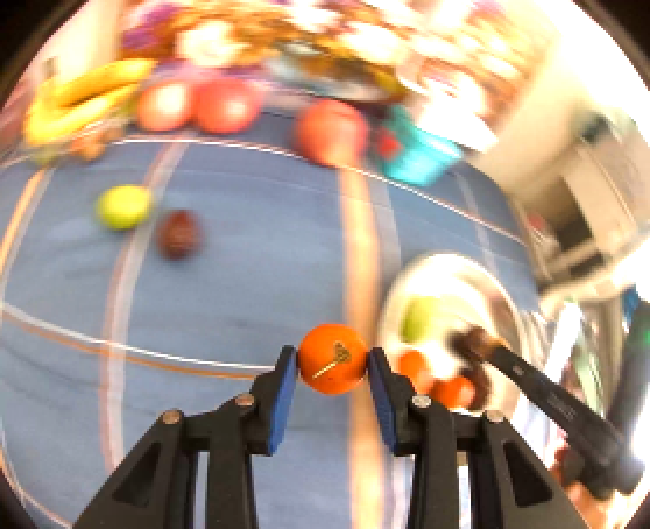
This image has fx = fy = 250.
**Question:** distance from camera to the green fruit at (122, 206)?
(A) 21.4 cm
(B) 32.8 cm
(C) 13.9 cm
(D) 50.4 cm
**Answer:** C

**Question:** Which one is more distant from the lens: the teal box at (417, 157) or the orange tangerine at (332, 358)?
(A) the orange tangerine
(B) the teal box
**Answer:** B

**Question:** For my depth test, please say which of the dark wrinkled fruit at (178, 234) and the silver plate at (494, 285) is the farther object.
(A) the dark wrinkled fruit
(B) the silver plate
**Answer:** B

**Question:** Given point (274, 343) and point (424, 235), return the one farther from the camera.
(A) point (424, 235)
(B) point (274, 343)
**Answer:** A

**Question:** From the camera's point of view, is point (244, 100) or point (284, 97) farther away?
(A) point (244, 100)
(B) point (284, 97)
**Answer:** B

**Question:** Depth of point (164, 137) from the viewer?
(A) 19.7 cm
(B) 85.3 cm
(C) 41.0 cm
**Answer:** A

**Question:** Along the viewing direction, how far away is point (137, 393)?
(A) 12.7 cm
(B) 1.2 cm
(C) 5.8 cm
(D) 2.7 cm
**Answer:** A

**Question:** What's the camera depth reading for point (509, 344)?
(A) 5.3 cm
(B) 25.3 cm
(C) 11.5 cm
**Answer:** B

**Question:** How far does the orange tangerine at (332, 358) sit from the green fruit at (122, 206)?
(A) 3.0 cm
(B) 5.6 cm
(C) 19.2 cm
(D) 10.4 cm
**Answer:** C

